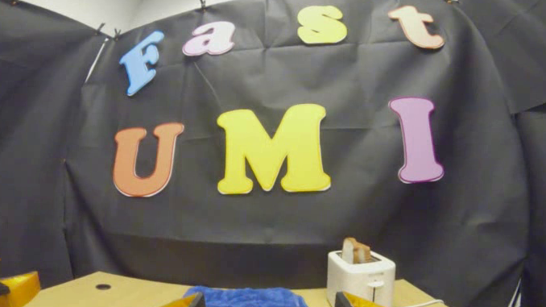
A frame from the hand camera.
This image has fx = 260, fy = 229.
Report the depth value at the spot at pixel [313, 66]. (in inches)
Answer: Approx. 35.7 inches
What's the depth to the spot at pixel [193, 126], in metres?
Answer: Approx. 0.927 metres
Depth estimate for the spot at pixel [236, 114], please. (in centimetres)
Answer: Approx. 89.5 centimetres
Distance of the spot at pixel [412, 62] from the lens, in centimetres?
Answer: Approx. 80.1 centimetres
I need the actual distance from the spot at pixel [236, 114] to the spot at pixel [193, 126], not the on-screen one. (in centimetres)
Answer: Approx. 17.1 centimetres
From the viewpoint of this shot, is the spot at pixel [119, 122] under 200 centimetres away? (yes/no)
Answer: Yes
